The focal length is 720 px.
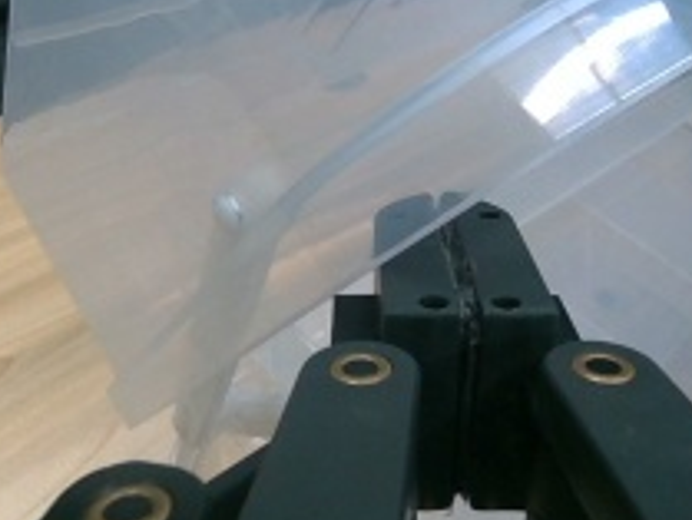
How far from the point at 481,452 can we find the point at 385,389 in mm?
22

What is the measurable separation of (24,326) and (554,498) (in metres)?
0.340

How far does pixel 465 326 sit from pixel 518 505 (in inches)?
0.96

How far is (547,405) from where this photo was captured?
7.6 cm

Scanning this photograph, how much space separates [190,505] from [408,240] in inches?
2.10

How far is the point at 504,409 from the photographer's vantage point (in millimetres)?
88

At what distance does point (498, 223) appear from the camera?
12.0 centimetres

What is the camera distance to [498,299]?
0.090 m

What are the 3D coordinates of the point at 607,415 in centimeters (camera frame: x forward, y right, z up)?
(6.9, 2.6, -1.5)

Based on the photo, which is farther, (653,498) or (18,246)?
(18,246)

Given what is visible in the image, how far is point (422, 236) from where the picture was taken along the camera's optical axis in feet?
0.342

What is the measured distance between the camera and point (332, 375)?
0.256 feet

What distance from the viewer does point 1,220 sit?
413 millimetres

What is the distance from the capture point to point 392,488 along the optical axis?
60 mm

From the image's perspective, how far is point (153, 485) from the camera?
0.207 feet

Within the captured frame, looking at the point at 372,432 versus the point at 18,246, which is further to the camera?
the point at 18,246

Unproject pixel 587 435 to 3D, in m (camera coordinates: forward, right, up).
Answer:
(0.067, 0.023, -0.017)

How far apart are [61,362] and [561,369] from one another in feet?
1.055

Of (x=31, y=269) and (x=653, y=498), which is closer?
(x=653, y=498)

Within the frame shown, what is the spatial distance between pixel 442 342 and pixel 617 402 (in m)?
0.023

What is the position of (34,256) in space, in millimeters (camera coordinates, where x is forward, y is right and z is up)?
(397, -168, 2)
